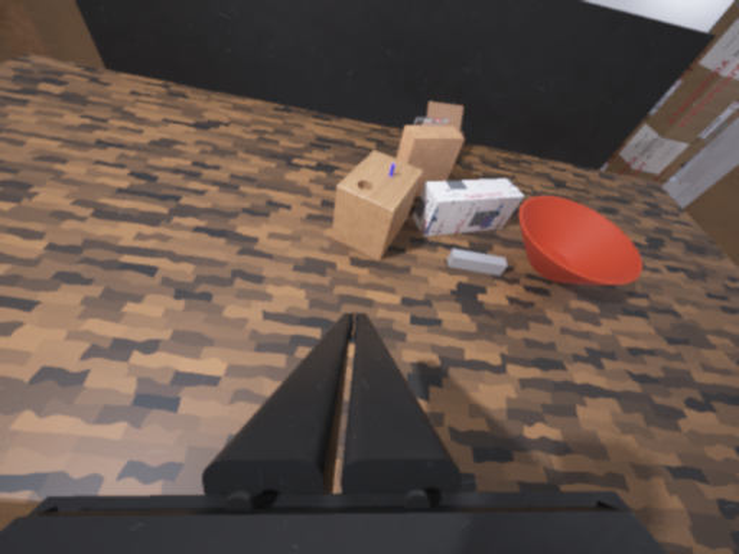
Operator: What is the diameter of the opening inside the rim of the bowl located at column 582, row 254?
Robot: 14.2cm
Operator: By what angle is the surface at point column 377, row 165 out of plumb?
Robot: 90 deg
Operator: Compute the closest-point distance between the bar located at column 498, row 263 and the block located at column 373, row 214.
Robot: 7.3cm
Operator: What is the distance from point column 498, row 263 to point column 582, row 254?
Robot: 13.8cm
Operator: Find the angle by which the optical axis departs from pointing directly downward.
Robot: 39 deg
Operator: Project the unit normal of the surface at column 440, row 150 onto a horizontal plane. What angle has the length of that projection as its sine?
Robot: 90 deg
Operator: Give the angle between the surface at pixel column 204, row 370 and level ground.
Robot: 0 deg
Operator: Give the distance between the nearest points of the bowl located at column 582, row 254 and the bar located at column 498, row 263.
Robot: 2.8cm
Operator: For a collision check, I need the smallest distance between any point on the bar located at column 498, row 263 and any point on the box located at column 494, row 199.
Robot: 4.1cm
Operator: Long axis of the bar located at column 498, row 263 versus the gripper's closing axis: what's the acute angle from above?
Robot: 5 deg
